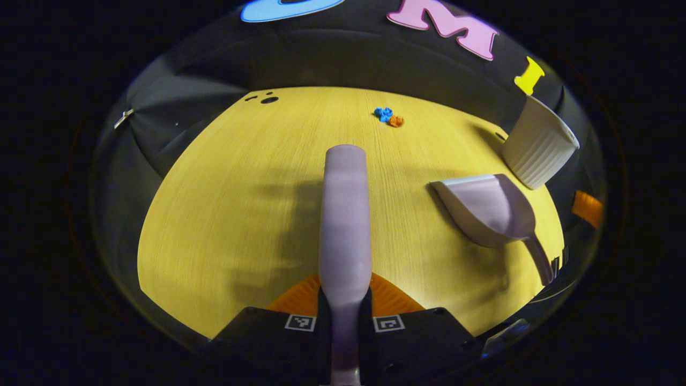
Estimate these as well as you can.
Input: Find the real distance, not the image one, between the broom at (x=344, y=215) and the tabletop at (x=224, y=203). Report lengths in inches.
Output: 7.6 inches
Input: Which is closer to the camera if you compare the spot at pixel (x=342, y=244) and the spot at pixel (x=290, y=276)?
Output: the spot at pixel (x=342, y=244)
Input: How far is the tabletop at (x=224, y=203) from me, looking through this camera, in inches?
Output: 8.1 inches
Input: Is the camera more than 2 inches away from the broom at (x=344, y=215)?
Output: yep
